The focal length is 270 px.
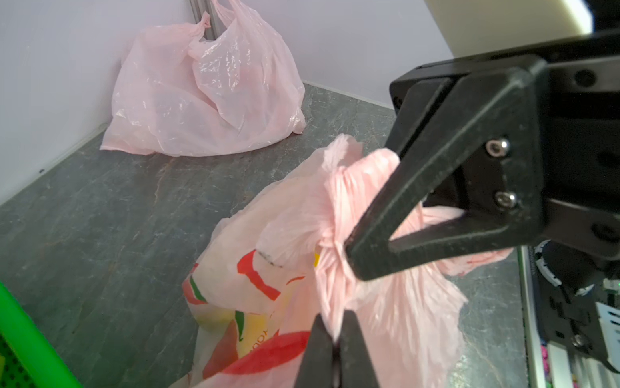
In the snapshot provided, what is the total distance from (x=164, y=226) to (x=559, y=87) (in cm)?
43.1

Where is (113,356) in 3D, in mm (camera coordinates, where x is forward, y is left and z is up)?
(308, 204, -158)

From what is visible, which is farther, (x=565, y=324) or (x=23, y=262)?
(x=23, y=262)

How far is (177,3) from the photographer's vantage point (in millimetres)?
584

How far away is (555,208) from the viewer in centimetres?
8.4

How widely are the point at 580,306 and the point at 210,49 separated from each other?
0.663 m

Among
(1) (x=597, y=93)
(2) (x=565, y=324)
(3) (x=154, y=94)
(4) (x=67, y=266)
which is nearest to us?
(1) (x=597, y=93)

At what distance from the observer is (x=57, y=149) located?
0.474 metres

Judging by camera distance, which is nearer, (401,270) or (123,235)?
(401,270)

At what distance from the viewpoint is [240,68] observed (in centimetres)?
51.5

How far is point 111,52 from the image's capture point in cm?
50.3

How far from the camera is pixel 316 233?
91 millimetres

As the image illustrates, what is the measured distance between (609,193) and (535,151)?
2.3 centimetres

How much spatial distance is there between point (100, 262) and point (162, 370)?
15.8 centimetres

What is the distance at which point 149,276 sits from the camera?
1.169ft

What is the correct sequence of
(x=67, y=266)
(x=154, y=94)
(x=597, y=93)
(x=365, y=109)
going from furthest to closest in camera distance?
(x=365, y=109) > (x=154, y=94) > (x=67, y=266) > (x=597, y=93)

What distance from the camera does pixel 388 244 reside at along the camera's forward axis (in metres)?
0.085

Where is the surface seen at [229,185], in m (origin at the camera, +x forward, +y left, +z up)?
(0.438, 0.126, 0.015)

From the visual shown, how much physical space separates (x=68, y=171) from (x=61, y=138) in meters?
0.072

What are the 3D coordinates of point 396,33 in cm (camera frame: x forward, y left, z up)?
(49.4, -16.9, 29.2)

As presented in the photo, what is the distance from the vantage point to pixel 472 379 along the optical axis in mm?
294

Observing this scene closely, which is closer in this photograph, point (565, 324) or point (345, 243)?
point (345, 243)

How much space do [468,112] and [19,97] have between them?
59.0cm
